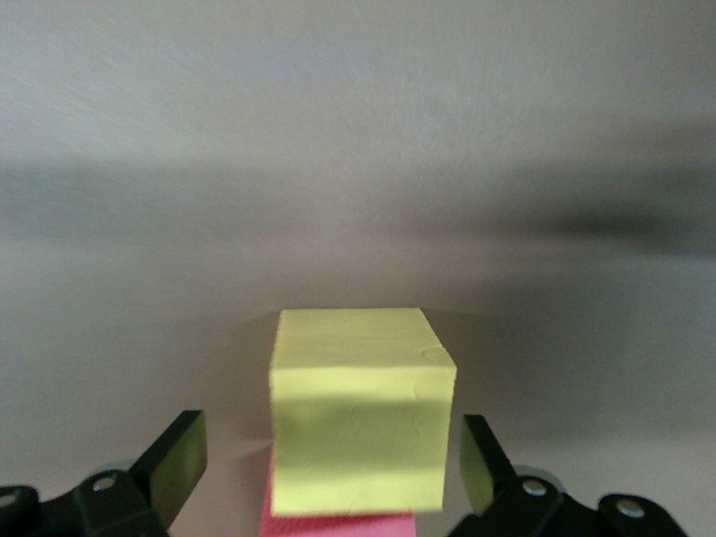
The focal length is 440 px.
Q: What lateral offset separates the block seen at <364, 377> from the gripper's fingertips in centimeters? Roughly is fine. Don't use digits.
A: Right by one centimetre
